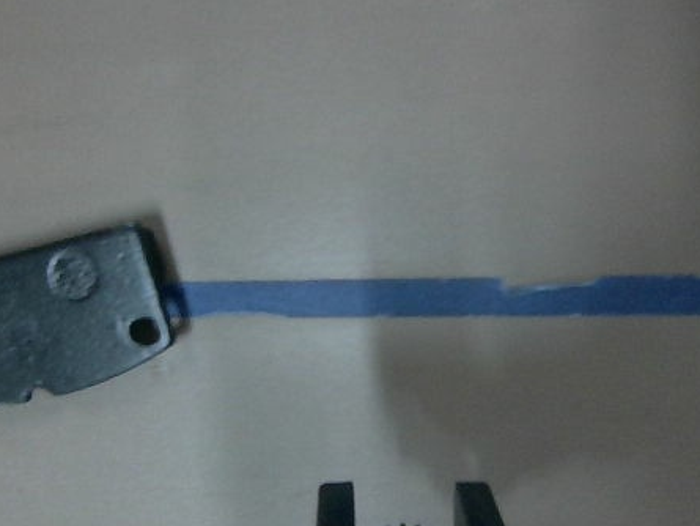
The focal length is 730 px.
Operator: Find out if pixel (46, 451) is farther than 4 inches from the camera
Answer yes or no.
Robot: Yes.
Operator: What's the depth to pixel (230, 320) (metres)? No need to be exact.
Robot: 0.20
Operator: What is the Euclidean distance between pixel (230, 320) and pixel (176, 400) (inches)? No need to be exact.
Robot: 1
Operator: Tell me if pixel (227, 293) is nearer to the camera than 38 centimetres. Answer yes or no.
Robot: Yes.
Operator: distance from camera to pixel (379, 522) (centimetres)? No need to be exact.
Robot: 20
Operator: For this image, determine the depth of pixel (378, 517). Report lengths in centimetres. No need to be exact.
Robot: 20
